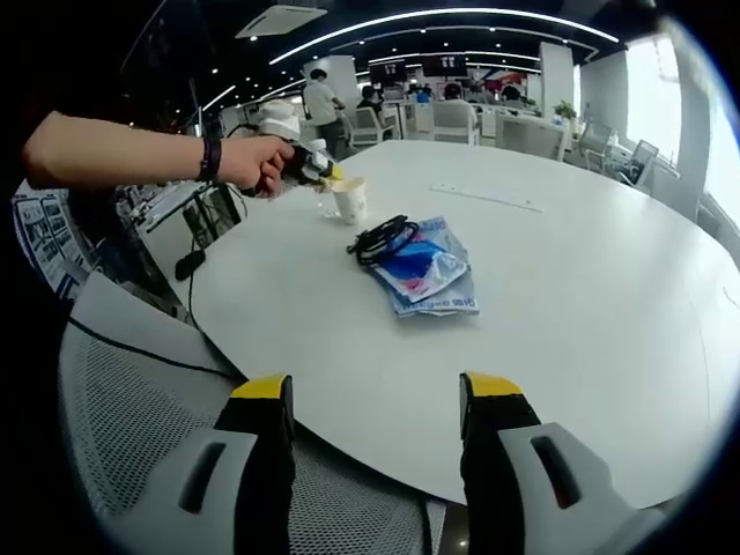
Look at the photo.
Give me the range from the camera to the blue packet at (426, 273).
30.7 centimeters from the camera.

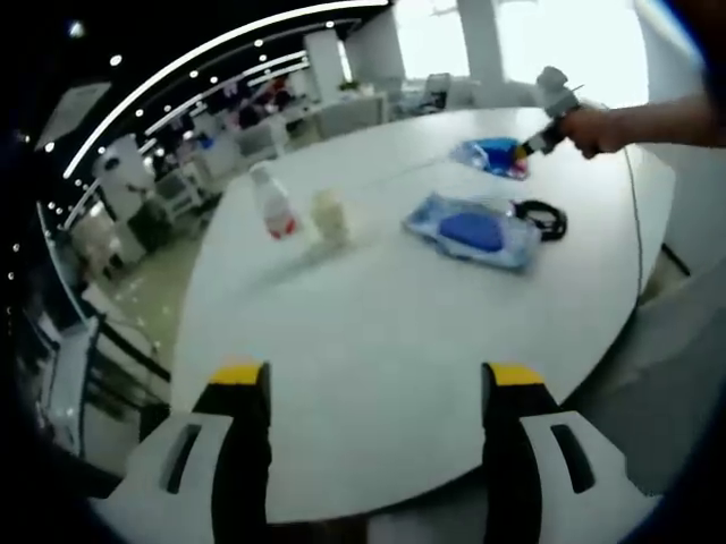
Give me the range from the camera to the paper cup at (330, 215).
35.4 centimeters from the camera.

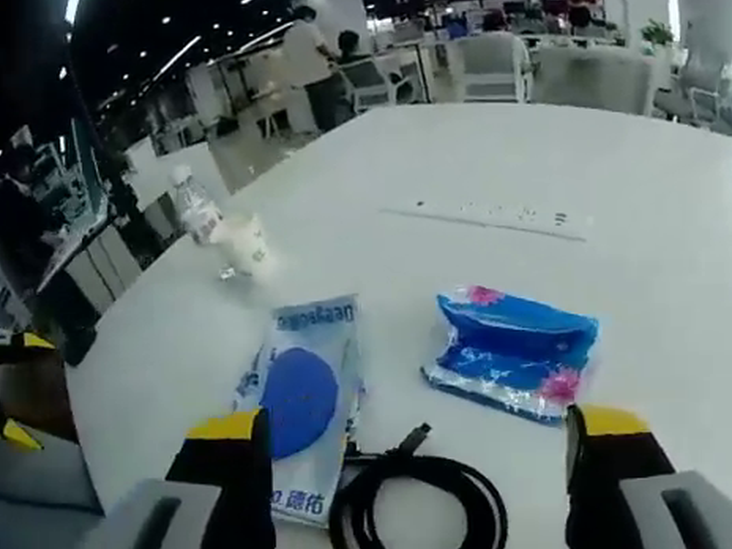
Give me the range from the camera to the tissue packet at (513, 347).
23.0 centimeters from the camera.

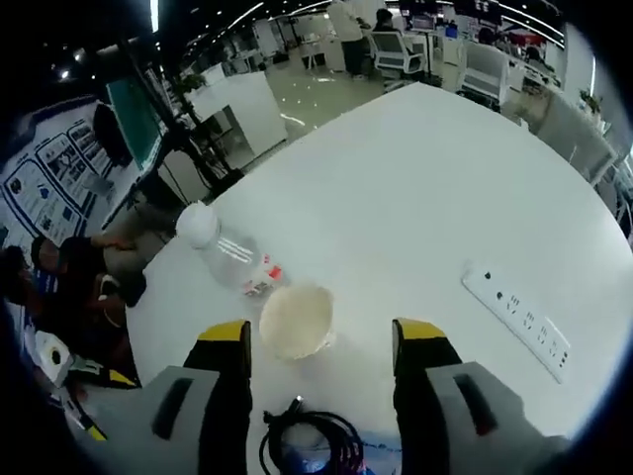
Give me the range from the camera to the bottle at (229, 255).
16.4 centimeters from the camera.

